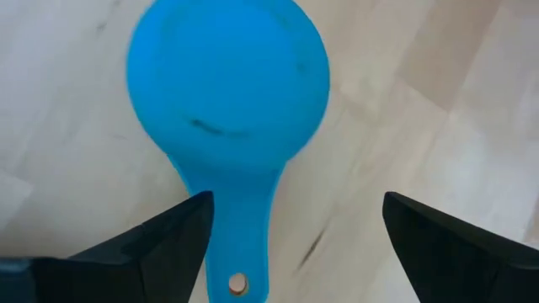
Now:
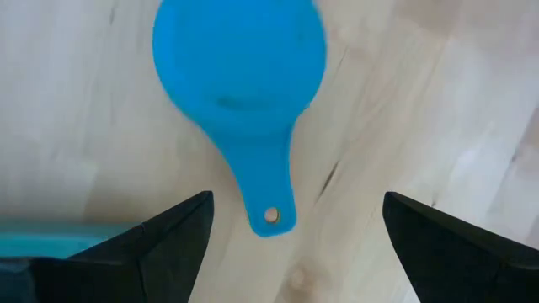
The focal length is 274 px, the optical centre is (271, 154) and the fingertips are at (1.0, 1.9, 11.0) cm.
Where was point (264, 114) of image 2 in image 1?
[246, 149]
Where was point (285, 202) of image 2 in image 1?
[257, 269]
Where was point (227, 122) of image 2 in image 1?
[200, 151]
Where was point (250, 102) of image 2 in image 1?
[233, 131]
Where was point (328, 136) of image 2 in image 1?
[317, 197]
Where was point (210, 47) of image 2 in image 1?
[196, 59]
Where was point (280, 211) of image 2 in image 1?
[249, 281]
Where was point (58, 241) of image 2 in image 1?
out of view
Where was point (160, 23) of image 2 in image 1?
[144, 22]
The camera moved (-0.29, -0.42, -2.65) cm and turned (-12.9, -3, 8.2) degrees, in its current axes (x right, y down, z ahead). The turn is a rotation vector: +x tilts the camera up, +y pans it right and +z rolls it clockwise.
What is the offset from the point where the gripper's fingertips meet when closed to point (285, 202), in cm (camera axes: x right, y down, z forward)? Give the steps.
In image 1: (257, 269)
Lens distortion: small
Without the rotation = (257, 269) rotated by (12.9, 3, -8.2) degrees = (283, 202)
Shift in x = 283 − 285 = -2 px, too small to triangulate
Depth ≈ 16.2 cm
Right of the camera = (x − centre x) × depth / focal length = (285 − 271) × 16.2 / 274 = 0.8 cm
Down from the camera = (y − centre y) × depth / focal length = (202 − 154) × 16.2 / 274 = 2.8 cm
Offset = (right, down, depth) − fingertips = (0.8, 2.8, 16.2) − (1.0, 1.9, 11.0) = (-0.2, 0.9, 5.2) cm
Between the fingers? no
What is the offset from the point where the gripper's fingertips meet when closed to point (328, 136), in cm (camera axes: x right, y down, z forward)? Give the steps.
In image 1: (317, 197)
Lens distortion: small
Without the rotation = (317, 197) rotated by (12.9, 3, -8.2) degrees = (333, 127)
Shift in y = 127 − 136 = -9 px, too small to triangulate
Depth ≈ 19.0 cm
Right of the camera = (x − centre x) × depth / focal length = (328 − 271) × 19.0 / 274 = 4.0 cm
Down from the camera = (y − centre y) × depth / focal length = (136 − 154) × 19.0 / 274 = -1.2 cm
Offset = (right, down, depth) − fingertips = (4.0, -1.2, 19.0) − (1.0, 1.9, 11.0) = (3.0, -3.1, 8.0) cm
Between the fingers? no
